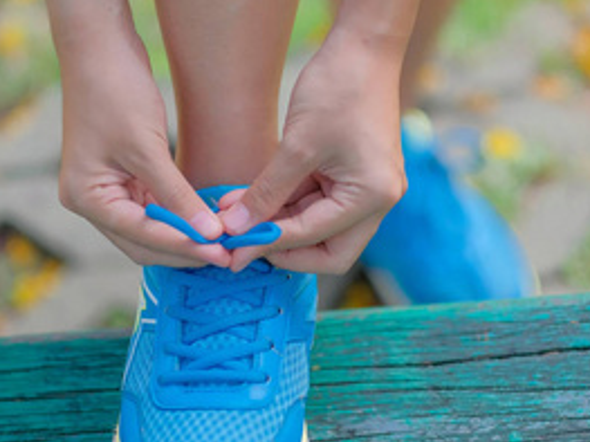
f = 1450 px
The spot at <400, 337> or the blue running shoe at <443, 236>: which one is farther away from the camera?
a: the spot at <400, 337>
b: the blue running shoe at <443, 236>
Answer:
b
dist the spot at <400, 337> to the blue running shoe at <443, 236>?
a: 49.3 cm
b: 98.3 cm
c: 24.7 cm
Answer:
c
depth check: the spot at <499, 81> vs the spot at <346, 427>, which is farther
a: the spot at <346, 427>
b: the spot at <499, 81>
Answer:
b
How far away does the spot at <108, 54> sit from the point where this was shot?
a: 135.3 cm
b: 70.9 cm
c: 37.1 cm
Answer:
b
